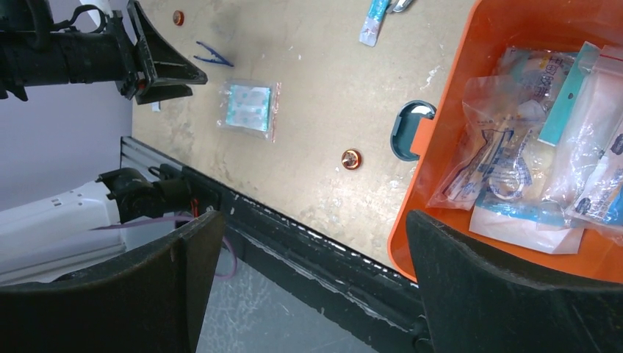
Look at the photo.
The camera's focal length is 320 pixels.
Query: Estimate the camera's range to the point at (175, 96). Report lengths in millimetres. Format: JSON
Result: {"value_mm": 485}
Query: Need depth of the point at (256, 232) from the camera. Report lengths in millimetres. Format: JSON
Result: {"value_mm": 534}
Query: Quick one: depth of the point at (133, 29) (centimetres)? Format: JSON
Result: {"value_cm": 42.4}
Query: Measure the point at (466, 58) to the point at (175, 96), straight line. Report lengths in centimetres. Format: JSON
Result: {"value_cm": 41.6}
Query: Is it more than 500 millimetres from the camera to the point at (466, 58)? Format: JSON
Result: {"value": false}
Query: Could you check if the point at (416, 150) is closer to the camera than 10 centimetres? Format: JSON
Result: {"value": false}
